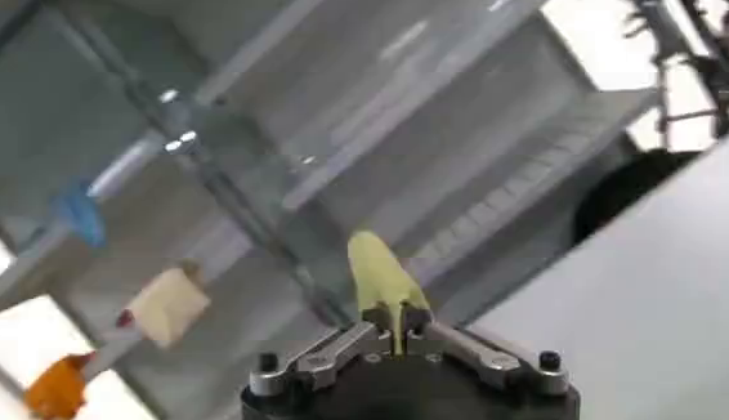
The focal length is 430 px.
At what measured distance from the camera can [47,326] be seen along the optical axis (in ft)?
4.849

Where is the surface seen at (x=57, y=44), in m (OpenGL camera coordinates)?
(-0.943, 0.508, -1.293)

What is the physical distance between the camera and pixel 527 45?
1.320m

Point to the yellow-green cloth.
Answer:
(385, 282)

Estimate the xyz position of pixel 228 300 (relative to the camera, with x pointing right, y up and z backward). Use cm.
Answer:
(-48.2, -32.2, -150.8)

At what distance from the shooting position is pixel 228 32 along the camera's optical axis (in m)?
1.399

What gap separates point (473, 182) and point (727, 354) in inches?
40.83

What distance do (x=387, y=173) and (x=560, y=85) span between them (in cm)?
61.7

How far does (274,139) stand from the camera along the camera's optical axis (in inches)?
55.12

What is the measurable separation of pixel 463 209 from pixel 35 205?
1.404m

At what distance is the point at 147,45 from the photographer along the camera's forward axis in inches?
50.72

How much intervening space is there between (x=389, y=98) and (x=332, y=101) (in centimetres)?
18.4

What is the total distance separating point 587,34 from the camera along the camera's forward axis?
1319mm

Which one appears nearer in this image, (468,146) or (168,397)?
(468,146)

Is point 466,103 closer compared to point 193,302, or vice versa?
point 193,302

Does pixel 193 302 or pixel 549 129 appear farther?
pixel 549 129

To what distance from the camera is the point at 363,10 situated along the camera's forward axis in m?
1.303

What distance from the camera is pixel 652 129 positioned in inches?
52.47
